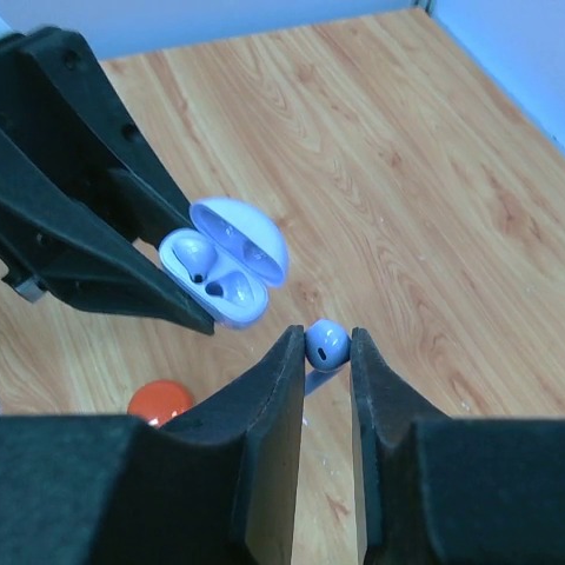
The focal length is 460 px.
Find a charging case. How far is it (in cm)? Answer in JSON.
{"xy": [251, 264], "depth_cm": 18.7}
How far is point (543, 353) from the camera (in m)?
0.475
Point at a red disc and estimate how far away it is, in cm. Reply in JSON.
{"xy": [159, 400], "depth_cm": 36.6}
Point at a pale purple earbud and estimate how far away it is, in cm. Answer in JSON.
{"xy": [195, 253], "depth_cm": 18.1}
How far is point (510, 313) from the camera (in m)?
0.493
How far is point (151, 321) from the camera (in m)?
0.418
